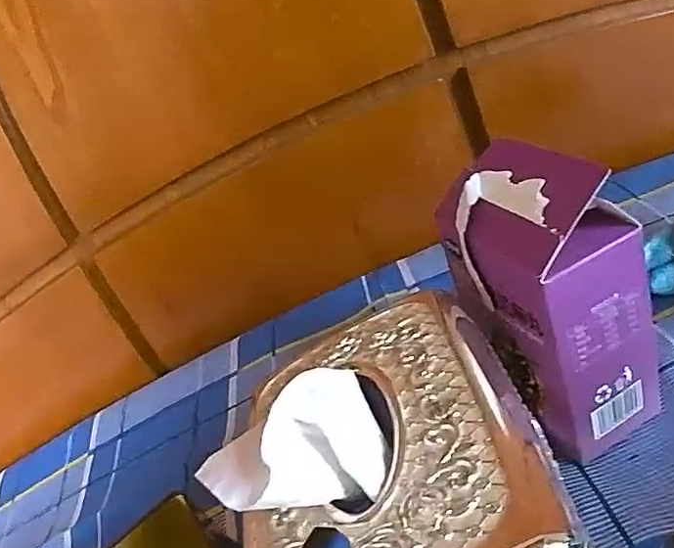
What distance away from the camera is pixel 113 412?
57.9cm

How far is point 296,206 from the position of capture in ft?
1.853

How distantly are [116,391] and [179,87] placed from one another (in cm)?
32.0

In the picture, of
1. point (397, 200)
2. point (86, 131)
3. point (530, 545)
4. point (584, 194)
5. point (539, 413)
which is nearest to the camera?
point (530, 545)

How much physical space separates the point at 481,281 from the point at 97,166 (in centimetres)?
39.6

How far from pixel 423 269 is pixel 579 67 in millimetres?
252

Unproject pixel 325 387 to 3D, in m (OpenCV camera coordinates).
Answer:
(-0.004, 0.037, 0.197)

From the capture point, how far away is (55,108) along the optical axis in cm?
49.9

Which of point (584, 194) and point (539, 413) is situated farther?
point (539, 413)

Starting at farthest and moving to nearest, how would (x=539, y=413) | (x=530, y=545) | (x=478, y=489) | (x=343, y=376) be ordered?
(x=539, y=413), (x=343, y=376), (x=478, y=489), (x=530, y=545)

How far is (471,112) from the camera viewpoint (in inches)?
21.38

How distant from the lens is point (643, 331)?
0.263m

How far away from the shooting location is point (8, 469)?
616mm

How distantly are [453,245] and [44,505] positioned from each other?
18.42 inches

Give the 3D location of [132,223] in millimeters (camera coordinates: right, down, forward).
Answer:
(-197, -53, 553)

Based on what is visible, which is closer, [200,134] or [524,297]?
[524,297]

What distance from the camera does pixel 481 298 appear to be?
29.5cm

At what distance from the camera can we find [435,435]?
200 mm

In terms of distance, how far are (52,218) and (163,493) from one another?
0.930ft

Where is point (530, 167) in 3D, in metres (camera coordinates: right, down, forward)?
(0.089, -0.052, 0.273)

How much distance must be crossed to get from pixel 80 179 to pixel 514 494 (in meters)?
0.495

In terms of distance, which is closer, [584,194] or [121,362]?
[584,194]

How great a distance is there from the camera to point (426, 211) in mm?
579
